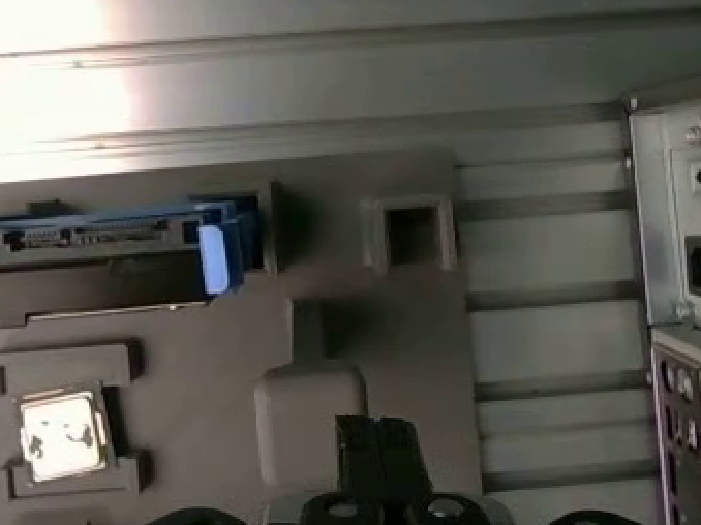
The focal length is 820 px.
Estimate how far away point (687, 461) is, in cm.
32.3
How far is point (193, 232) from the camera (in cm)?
20.6
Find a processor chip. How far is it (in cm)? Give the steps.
Position in the image: (65, 441)
Endpoints: (20, 443), (104, 426)
Size in the image = sqrt((104 - 20)**2 + (443 - 426)**2) = 86 px
True size ~ 3.5 cm
Depth = focal length * true size / size in the image = 820 * 3.5 / 86 = 33.4 cm
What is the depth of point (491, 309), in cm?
36.0
